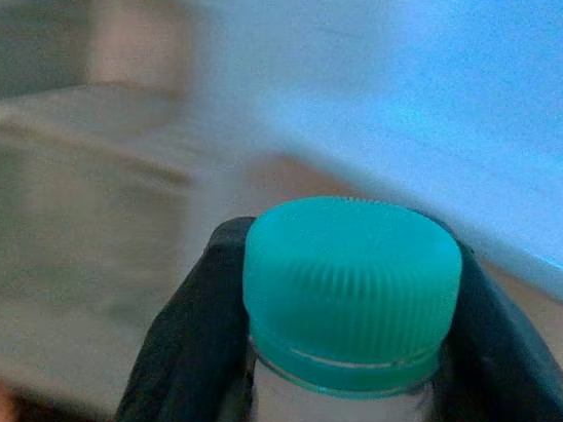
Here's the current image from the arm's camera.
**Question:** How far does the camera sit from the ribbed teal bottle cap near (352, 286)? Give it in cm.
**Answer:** Roughly 5.6 centimeters from the viewpoint.

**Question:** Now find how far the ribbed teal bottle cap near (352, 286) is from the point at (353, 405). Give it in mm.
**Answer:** 18 millimeters or so.

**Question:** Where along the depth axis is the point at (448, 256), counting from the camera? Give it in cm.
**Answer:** The depth is 6.3 centimeters.

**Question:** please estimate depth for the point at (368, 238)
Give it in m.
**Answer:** The point at (368, 238) sits about 0.065 meters away.

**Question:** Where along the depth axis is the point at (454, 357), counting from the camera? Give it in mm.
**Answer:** Around 61 millimeters.

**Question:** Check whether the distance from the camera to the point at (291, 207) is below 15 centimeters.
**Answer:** yes

